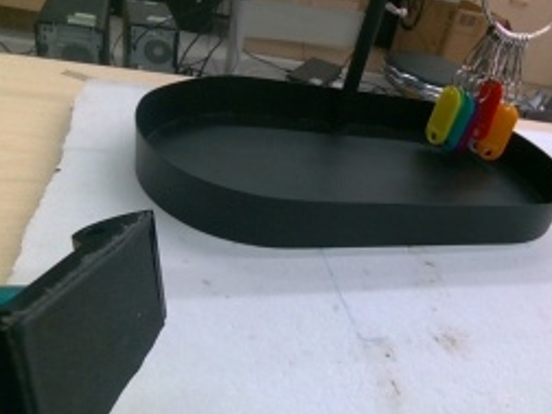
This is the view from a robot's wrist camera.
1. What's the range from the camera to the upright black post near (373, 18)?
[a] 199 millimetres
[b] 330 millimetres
[b] 330 millimetres
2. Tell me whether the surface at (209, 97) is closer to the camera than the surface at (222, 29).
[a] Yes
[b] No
[a] Yes
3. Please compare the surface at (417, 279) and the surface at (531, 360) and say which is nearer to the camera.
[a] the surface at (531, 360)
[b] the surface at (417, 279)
[a] the surface at (531, 360)
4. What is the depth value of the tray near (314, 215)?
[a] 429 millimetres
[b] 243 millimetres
[b] 243 millimetres
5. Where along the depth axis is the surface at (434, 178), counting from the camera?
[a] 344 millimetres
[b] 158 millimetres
[a] 344 millimetres
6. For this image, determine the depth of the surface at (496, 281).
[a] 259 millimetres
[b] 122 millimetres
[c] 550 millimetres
[a] 259 millimetres
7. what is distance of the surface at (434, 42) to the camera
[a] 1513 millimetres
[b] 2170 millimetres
[b] 2170 millimetres
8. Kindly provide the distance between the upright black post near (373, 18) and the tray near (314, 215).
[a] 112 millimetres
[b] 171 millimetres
[b] 171 millimetres
